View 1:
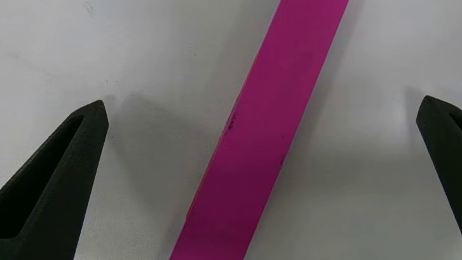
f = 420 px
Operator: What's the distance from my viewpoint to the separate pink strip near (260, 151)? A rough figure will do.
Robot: 12 centimeters.
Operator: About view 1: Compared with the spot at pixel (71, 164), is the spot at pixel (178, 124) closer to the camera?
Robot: No.
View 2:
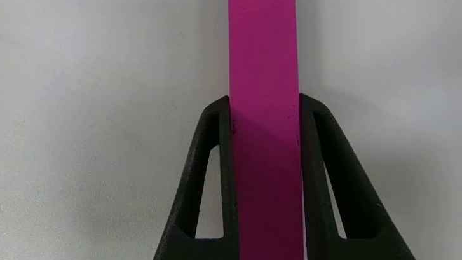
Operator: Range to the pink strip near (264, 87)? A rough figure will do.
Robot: 12 centimeters.
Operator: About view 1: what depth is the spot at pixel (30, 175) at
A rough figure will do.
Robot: 9 centimeters.
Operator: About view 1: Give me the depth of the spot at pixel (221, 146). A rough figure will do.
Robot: 12 centimeters.
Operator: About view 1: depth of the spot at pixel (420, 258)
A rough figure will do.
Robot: 14 centimeters.
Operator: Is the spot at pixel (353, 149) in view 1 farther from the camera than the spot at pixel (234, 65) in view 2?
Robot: Yes.
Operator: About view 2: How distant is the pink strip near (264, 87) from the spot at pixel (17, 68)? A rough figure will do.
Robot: 7 centimeters.
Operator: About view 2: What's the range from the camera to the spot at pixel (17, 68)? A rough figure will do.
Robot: 12 centimeters.
